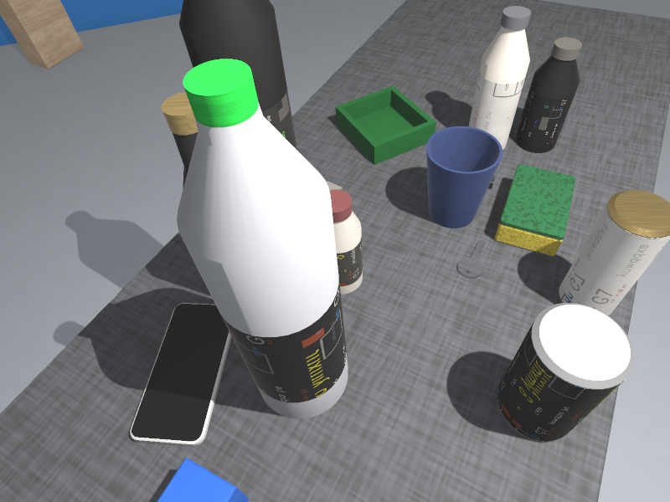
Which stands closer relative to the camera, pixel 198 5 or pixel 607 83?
pixel 198 5

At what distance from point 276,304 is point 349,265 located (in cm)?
20.1

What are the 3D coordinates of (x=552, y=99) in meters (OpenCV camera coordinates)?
(0.266, -0.185, 0.554)

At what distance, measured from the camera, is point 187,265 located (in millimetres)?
533

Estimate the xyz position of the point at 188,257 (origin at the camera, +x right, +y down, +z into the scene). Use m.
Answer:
(-0.175, 0.008, 0.541)

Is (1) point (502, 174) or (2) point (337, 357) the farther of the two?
(1) point (502, 174)

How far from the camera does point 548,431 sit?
36.2 cm

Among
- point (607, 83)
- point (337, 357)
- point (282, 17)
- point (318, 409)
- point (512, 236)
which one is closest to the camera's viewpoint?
point (337, 357)

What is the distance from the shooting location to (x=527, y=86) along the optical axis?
717 millimetres

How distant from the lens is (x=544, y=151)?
614mm

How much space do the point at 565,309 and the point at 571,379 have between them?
0.172 ft

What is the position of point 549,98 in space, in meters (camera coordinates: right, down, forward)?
(0.263, -0.187, 0.554)

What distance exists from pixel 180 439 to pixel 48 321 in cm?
114.2

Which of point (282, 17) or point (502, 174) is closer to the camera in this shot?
point (502, 174)

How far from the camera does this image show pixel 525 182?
0.533m

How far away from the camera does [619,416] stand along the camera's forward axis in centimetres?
103.8

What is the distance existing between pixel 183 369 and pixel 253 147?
0.303 meters

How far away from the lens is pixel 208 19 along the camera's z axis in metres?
0.383

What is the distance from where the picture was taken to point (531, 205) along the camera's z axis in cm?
51.0

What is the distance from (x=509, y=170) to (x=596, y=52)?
14.02 inches

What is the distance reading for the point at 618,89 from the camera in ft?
2.286

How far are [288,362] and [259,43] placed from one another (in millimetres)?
280

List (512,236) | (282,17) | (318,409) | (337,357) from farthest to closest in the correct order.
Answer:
1. (282,17)
2. (512,236)
3. (318,409)
4. (337,357)
